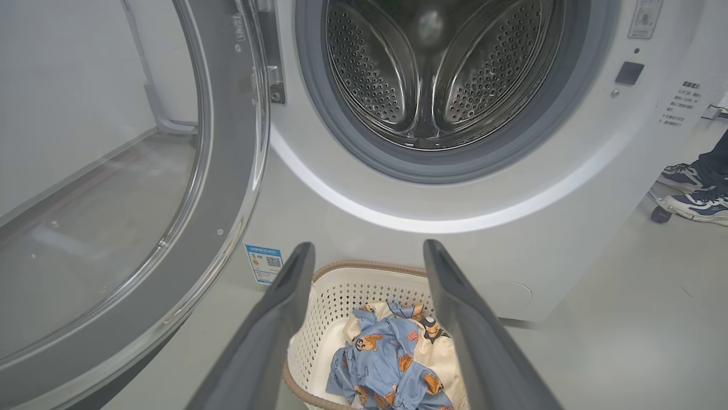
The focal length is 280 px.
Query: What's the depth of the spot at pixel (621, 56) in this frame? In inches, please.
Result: 11.2
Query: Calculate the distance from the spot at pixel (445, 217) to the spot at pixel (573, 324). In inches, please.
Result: 15.7
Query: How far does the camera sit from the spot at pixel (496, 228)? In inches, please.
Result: 16.1
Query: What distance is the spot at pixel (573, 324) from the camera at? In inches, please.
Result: 22.2
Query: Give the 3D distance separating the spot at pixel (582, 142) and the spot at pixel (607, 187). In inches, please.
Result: 2.7
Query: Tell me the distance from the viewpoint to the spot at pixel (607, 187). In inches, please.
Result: 13.8
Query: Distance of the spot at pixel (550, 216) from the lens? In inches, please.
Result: 15.2
